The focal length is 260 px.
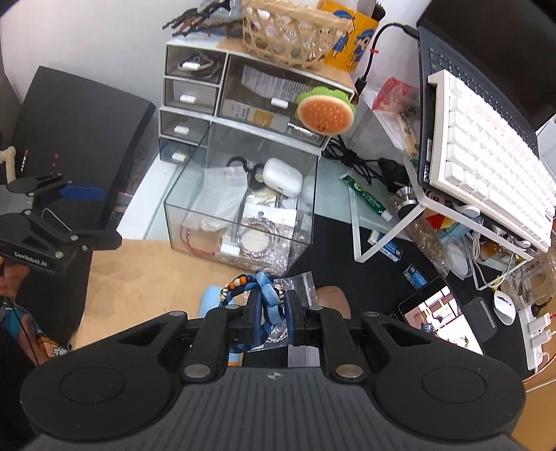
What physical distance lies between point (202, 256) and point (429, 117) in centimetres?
30.4

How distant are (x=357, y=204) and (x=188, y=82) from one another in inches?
12.79

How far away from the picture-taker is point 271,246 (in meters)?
0.253

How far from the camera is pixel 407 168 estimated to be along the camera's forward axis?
27.1cm

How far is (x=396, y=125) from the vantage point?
30.0cm

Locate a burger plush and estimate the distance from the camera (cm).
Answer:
[325,113], 24.7 cm

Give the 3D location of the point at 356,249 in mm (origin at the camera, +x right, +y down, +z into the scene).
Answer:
(122, 23, 367)

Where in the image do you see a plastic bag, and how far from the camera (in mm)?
[218,197], 325 mm

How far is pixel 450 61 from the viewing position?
231mm

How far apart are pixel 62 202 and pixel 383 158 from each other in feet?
2.174

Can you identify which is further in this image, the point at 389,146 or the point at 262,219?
the point at 389,146

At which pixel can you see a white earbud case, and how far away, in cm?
(282,176), 33.5 cm

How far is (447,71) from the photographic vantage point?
19.2 cm

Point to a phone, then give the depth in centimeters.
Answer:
[441,312], 27.8 centimeters

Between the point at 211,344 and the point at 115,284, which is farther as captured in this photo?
the point at 115,284

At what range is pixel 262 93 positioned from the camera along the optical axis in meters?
0.273

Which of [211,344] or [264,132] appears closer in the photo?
[211,344]

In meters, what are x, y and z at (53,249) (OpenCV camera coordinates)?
(-0.166, 0.012, 0.142)

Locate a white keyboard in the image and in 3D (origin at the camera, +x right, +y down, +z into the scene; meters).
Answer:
(487, 156), at (0.236, -0.086, 0.203)

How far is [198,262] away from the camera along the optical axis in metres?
0.294

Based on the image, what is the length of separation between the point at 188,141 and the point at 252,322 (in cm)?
30.9

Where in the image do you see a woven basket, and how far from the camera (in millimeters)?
(295,31), 188 millimeters

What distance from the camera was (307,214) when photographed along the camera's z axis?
30.2cm
